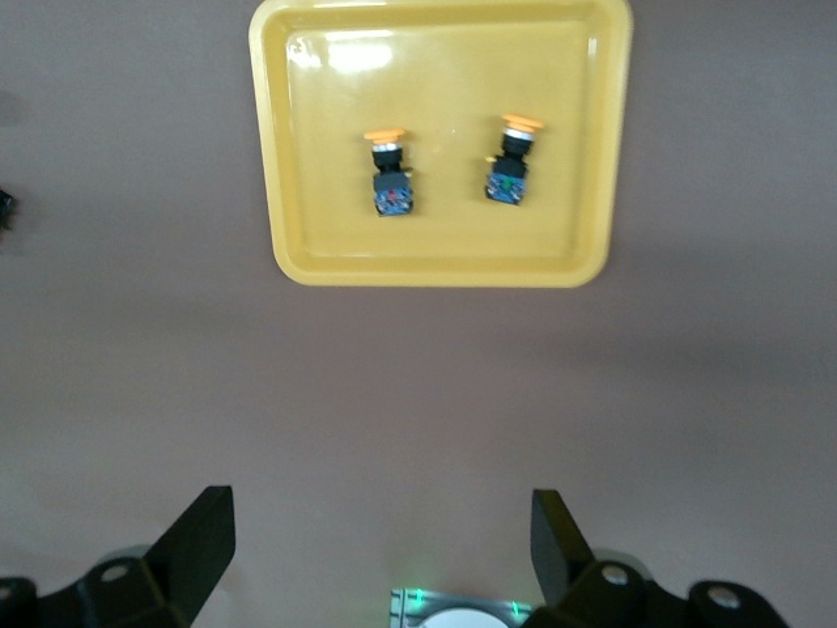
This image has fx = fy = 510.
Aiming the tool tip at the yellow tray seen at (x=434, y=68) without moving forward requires 2.6 centimeters to the right and 25.3 centimeters up.
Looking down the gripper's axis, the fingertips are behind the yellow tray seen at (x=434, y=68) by 33.7 centimeters.
